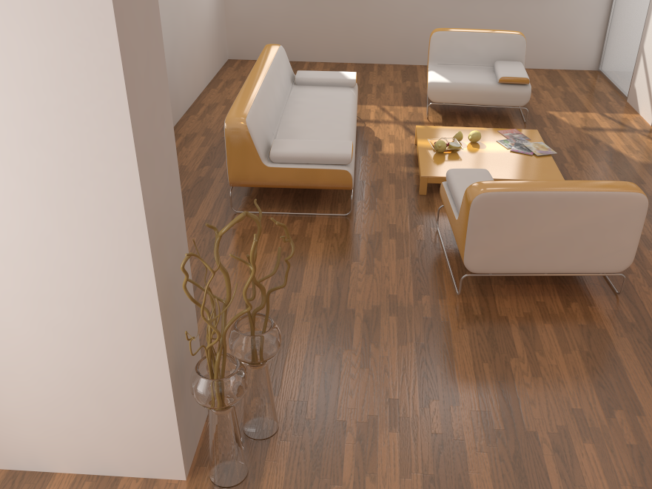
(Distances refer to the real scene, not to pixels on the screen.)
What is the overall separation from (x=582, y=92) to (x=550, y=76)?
0.58 meters

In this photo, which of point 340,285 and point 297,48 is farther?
point 297,48

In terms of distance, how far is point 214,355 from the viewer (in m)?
2.35

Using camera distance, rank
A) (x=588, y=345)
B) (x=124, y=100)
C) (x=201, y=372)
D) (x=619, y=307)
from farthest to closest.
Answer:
(x=619, y=307), (x=588, y=345), (x=201, y=372), (x=124, y=100)

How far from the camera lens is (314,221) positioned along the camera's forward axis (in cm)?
431

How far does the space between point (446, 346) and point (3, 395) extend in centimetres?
193

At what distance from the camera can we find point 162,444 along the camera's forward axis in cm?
245

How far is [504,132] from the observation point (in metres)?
5.29

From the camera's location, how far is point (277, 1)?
7.33 metres

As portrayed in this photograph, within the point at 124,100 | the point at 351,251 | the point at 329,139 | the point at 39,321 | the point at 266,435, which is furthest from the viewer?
the point at 329,139

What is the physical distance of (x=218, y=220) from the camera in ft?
14.2

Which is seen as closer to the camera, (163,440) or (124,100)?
(124,100)

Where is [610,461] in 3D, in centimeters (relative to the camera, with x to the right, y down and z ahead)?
(113, 87, 261)

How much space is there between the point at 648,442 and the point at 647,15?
4767mm

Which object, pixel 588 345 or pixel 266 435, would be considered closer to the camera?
pixel 266 435

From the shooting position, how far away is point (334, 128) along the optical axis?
4.77 meters

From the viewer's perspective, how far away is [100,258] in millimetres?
2048

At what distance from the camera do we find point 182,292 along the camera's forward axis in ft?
7.79

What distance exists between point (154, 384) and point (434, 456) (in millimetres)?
1143

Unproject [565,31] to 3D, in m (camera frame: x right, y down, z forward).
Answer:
(2.67, -2.38, 7.22)

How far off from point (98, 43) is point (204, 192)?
299 centimetres

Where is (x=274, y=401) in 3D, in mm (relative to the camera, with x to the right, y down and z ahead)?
(-210, 637, 2687)

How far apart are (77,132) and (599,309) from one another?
279 cm
